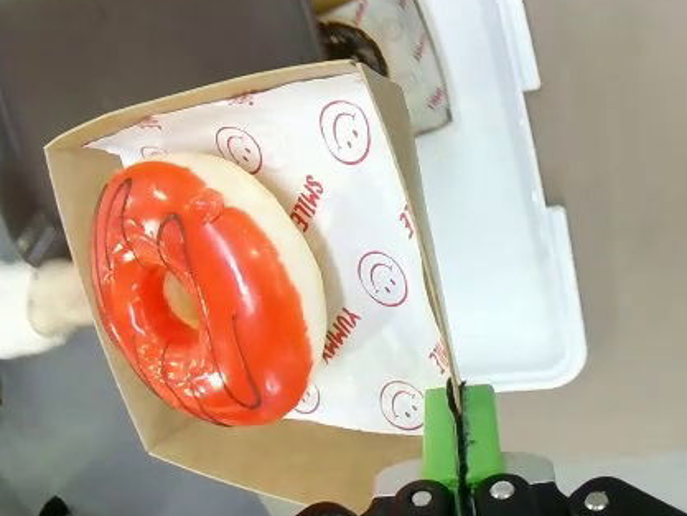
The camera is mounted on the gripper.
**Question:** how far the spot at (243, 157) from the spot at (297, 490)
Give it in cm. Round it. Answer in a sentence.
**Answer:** The distance separating the spot at (243, 157) and the spot at (297, 490) is roughly 12 centimeters.

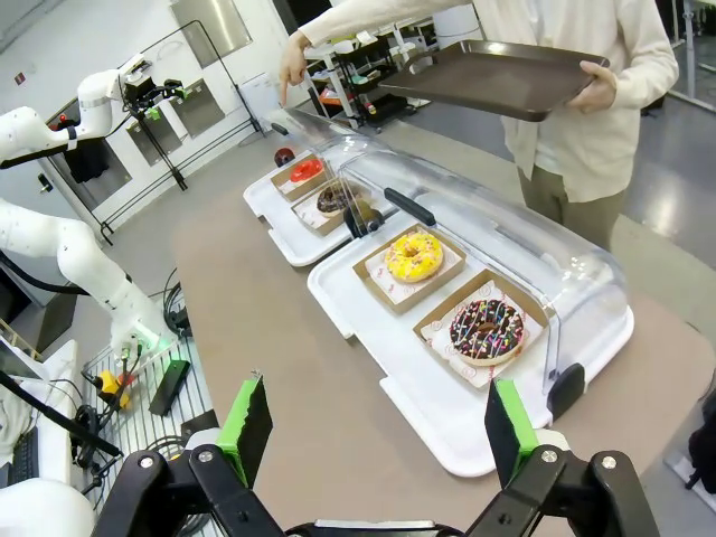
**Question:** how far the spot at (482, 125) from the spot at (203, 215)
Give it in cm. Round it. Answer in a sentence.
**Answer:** The distance separating the spot at (482, 125) and the spot at (203, 215) is roughly 222 centimeters.

